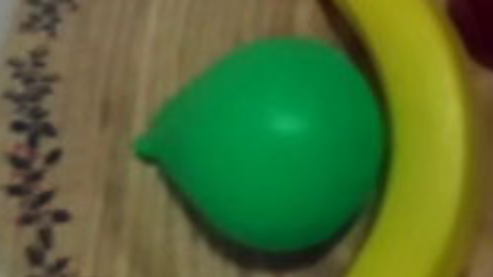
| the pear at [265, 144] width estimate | 0.069 m |
